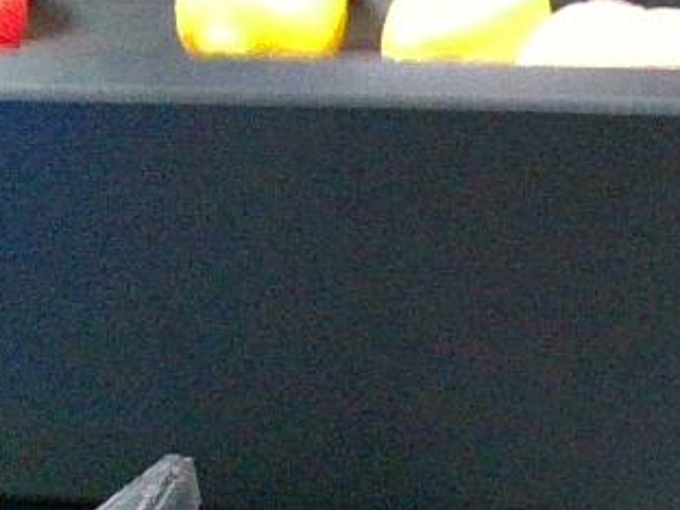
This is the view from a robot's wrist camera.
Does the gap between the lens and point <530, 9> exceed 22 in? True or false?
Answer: false
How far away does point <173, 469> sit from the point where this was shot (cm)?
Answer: It's roughly 9.7 cm from the lens.
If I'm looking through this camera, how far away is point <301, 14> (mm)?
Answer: Estimated at 384 mm.
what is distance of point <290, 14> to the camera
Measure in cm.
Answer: It's about 38.2 cm away.
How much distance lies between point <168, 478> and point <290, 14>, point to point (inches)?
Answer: It comes to 12.3 in.
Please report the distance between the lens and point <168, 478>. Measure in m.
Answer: Around 0.095 m.
